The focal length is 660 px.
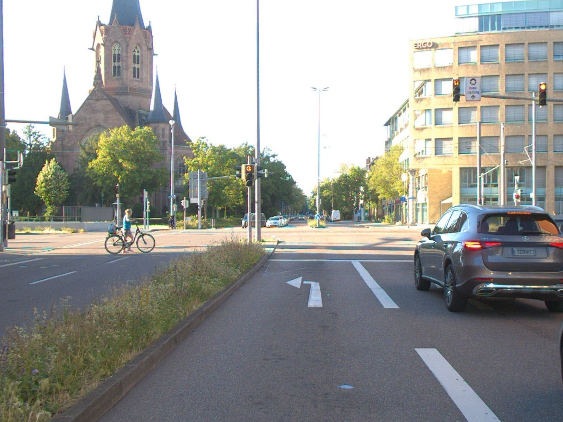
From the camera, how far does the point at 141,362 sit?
242 inches

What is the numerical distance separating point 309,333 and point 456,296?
2.93 meters

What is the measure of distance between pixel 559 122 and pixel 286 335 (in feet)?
253

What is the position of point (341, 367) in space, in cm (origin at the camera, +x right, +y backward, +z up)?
(59, -646, -147)

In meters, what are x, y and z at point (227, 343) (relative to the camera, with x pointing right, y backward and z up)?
(-0.63, -7.71, -1.47)

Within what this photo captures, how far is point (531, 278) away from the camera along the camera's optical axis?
941cm

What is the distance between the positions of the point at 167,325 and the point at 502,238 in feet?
16.4

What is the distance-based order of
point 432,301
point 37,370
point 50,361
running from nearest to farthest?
point 37,370 < point 50,361 < point 432,301

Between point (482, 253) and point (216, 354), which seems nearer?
point (216, 354)

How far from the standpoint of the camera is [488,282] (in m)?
9.44

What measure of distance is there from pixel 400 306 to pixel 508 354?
3.70m

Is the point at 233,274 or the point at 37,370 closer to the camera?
the point at 37,370

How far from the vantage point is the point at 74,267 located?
19.9 m

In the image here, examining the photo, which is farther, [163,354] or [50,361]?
[163,354]

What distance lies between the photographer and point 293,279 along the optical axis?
14.8 metres

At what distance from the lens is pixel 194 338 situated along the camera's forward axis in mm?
7974

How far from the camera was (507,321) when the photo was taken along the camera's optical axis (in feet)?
30.3

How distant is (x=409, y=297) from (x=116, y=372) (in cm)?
711

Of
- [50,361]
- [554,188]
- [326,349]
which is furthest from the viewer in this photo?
[554,188]

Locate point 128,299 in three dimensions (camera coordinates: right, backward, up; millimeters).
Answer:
(-2114, -9240, -1172)

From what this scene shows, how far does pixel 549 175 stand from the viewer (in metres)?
77.1

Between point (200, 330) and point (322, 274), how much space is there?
26.2ft

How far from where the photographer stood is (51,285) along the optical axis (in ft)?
48.6
